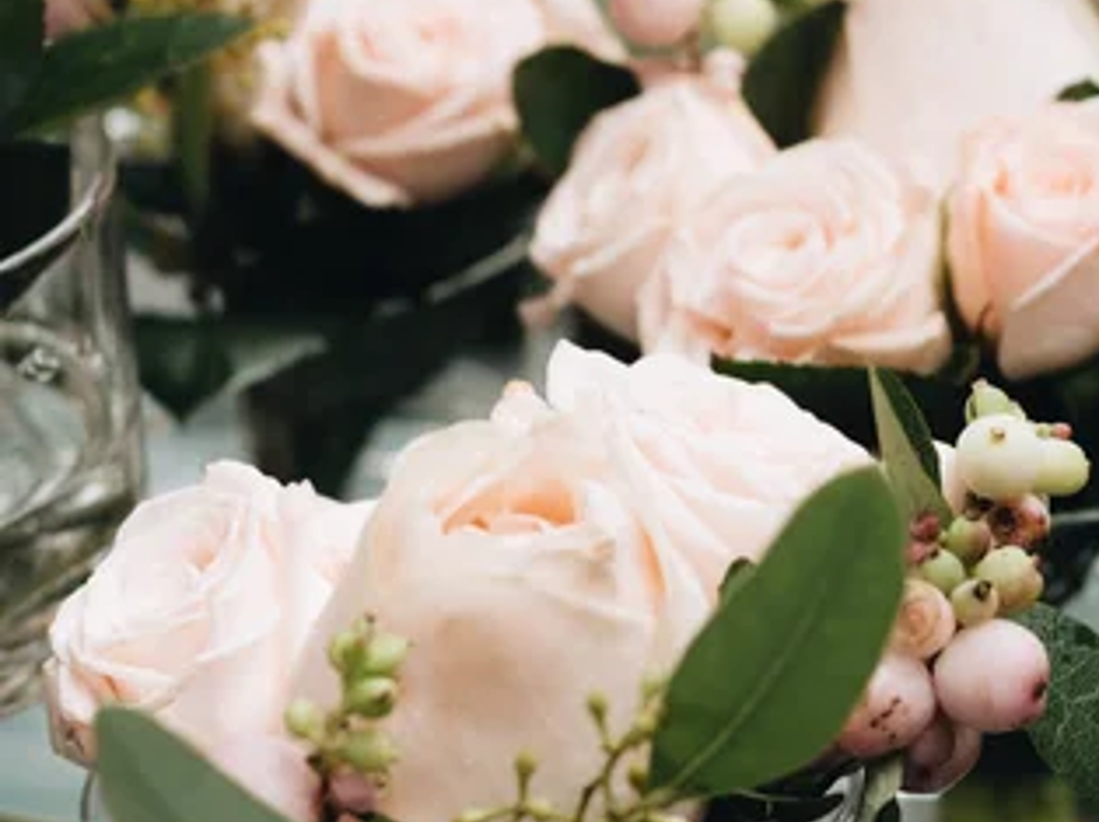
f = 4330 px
**Any idea how far the berry cluster at pixel <971, 599> is from the pale pink rose at pixel <512, 641>?**
55 millimetres

**What's your best estimate of how long the berry cluster at pixel <971, 599> is?**
43 millimetres

**What is the distance between the camera and the pale pink rose at pixel <512, 641>?**
452 millimetres

